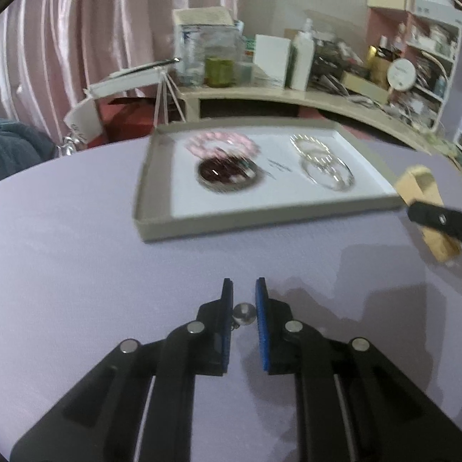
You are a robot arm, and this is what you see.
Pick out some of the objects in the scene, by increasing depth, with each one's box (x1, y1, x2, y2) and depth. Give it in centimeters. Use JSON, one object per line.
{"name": "shallow white tray", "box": [134, 117, 403, 241], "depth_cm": 20.5}
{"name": "silver bangle", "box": [290, 134, 355, 191], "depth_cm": 26.9}
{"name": "pink bead bracelet", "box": [186, 132, 259, 159], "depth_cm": 27.9}
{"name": "green glass jar", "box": [205, 57, 234, 87], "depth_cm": 49.9}

